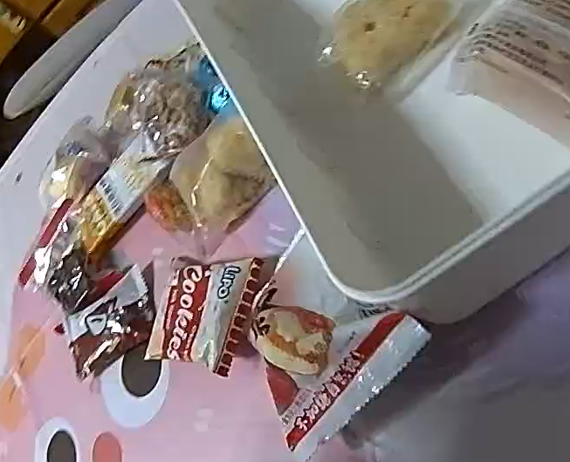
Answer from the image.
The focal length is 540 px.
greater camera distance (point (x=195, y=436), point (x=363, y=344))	point (x=195, y=436)
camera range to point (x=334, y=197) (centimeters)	28.5
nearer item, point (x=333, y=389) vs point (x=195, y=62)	point (x=333, y=389)
